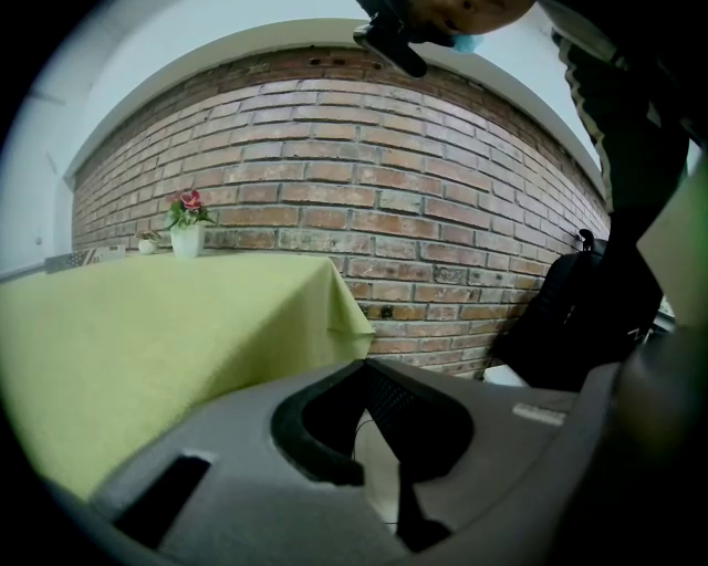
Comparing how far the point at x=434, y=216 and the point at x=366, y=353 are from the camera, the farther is the point at x=366, y=353.
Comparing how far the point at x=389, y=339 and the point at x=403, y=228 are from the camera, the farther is the point at x=389, y=339.
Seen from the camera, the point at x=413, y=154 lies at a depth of 37.1 centimeters.
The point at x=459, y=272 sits 44.9 centimeters from the camera.
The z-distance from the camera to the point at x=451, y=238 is 42.6 centimeters.
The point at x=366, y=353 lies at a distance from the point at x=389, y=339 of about 8.0 centimeters.
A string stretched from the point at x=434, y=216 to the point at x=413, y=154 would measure 17.8 centimeters.
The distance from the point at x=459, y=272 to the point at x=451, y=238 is 10.5 centimeters.
